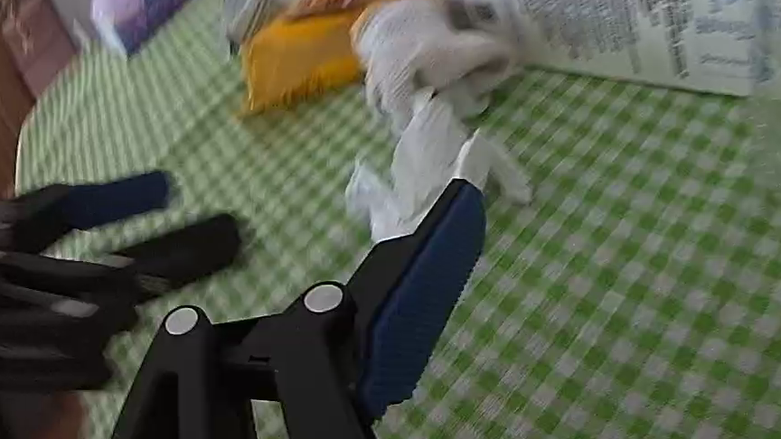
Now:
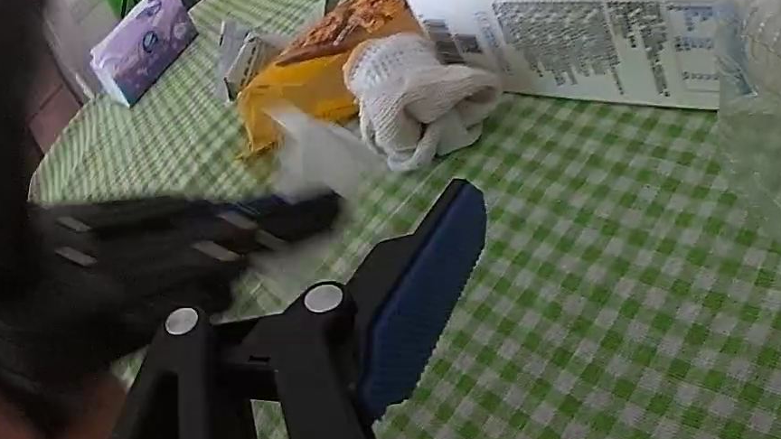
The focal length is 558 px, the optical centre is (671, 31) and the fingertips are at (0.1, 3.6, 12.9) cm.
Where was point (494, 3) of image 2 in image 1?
out of view
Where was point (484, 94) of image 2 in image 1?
[496, 64]
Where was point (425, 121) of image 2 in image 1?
[434, 88]
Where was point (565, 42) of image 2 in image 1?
[584, 16]
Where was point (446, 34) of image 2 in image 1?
[459, 0]
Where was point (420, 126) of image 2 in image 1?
[429, 93]
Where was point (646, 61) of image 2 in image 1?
[666, 41]
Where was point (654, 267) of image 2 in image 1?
[664, 252]
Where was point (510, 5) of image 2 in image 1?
out of view
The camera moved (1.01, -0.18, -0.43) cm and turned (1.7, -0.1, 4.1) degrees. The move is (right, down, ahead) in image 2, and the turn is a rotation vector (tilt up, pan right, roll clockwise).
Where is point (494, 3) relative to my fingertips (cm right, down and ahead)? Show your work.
In image 1: out of view, so can't triangulate
Estimated depth ≈ 25.7 cm
Right of the camera ≈ -8.5 cm
Down from the camera ≈ -1.3 cm
From the fingertips = (right, down, depth) - fingertips = (-8.5, -1.3, 25.7) - (0.1, 3.6, 12.9) = (-8.6, -4.9, 12.8) cm
Would closing now pinch that exact spot? no
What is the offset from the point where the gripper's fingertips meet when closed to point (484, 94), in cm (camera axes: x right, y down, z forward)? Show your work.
In image 1: (496, 64)
Lens distortion: too large to triangulate
Estimated depth ≈ 27.1 cm
Right of the camera ≈ -9.5 cm
Down from the camera ≈ 3.2 cm
From the fingertips = (right, down, depth) - fingertips = (-9.5, 3.2, 27.1) - (0.1, 3.6, 12.9) = (-9.6, -0.4, 14.2) cm
Would closing now pinch that exact spot? no
